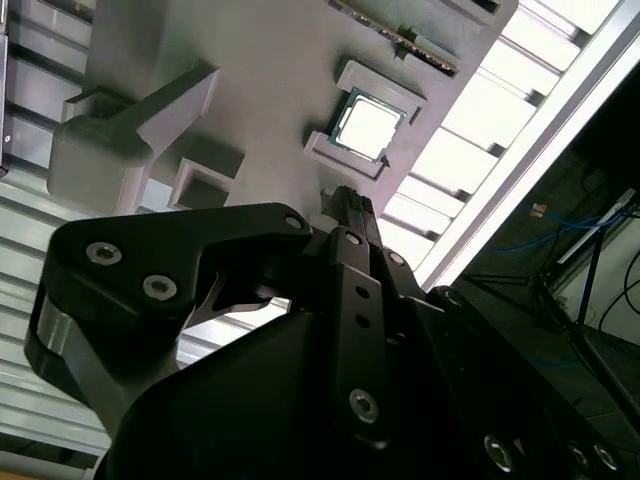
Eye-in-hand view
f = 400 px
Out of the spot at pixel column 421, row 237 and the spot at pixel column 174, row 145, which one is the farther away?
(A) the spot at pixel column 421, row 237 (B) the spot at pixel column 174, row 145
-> A
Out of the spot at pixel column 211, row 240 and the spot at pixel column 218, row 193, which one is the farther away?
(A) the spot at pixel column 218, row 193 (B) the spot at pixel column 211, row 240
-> A
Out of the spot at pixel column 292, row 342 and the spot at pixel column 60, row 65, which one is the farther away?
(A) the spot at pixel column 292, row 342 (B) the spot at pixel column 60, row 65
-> B
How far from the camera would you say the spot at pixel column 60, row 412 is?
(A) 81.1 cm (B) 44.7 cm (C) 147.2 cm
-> B
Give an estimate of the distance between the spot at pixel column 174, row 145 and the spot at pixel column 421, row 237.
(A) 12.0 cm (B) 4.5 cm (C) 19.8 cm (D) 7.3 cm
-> C
